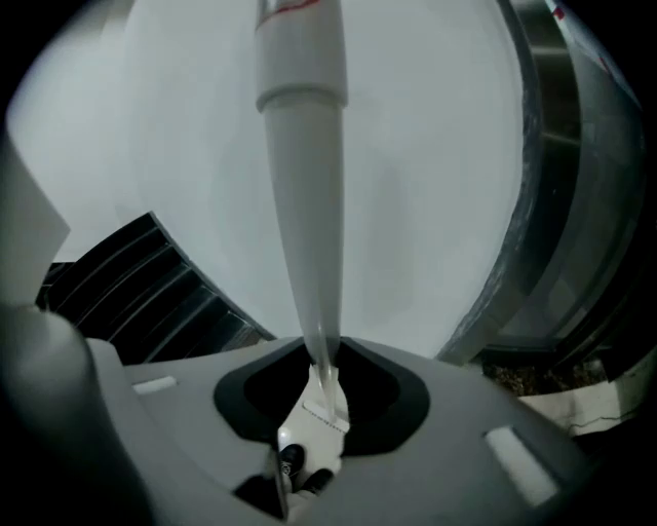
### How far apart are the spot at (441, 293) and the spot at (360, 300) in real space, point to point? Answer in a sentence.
distance from the spot at (441, 293) to the spot at (360, 300) is roughly 159 millimetres

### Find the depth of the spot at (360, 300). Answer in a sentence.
The distance from the camera to the spot at (360, 300) comes out to 319 millimetres.

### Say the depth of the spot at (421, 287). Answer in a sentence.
The estimated depth of the spot at (421, 287) from the camera is 249 millimetres.

